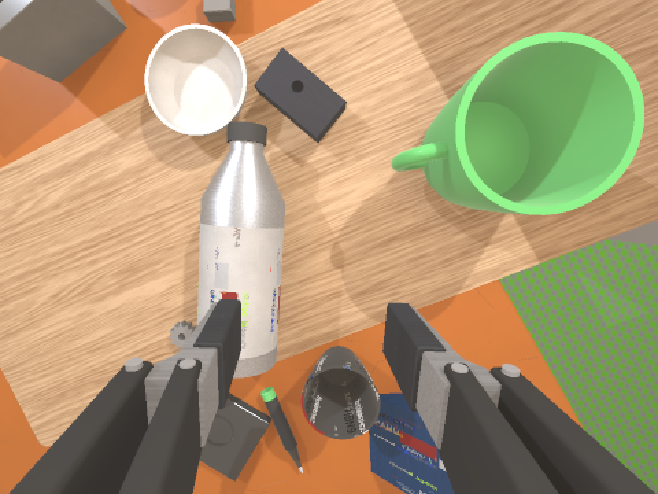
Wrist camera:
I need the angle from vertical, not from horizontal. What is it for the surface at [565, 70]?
1 degree
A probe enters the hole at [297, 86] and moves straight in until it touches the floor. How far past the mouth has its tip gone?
6 millimetres
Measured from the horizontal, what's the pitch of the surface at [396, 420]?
42 degrees
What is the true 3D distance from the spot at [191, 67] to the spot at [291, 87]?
90 millimetres
